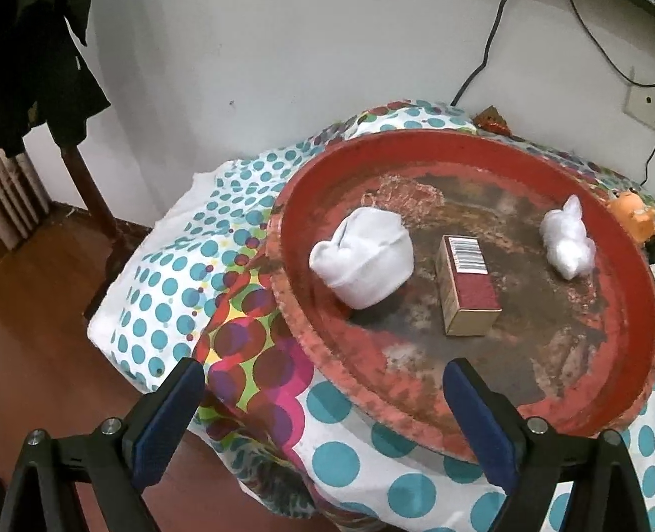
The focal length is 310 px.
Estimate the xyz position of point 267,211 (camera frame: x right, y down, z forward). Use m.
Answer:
(-0.084, -0.077, 0.420)

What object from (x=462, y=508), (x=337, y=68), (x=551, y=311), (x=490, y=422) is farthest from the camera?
(x=337, y=68)

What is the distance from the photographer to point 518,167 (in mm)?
287

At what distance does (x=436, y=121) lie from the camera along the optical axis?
0.362 metres

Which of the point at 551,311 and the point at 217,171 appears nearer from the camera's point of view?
the point at 551,311

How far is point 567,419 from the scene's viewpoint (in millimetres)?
125

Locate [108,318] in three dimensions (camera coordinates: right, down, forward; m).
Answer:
(-0.325, 0.076, 0.367)

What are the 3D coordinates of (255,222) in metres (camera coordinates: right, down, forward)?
(-0.098, -0.060, 0.409)

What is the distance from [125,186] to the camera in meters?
0.983

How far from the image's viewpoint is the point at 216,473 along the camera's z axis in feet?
2.023

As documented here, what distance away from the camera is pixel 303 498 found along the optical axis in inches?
18.48

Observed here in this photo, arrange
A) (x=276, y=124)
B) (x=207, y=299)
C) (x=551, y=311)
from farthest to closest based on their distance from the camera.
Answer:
(x=276, y=124)
(x=207, y=299)
(x=551, y=311)

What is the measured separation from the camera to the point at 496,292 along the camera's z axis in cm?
19.6

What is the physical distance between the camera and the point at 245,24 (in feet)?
1.407

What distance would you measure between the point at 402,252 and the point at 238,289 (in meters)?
0.117

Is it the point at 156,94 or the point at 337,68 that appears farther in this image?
the point at 156,94

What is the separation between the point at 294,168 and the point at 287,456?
1.653ft

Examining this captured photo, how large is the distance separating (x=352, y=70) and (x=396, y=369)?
1.574 feet

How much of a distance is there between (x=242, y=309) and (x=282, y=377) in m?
0.058

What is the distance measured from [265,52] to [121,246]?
0.763 meters

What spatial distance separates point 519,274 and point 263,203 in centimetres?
34.1

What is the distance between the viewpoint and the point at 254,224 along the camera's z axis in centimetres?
40.7

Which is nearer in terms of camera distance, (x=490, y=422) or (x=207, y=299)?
(x=490, y=422)
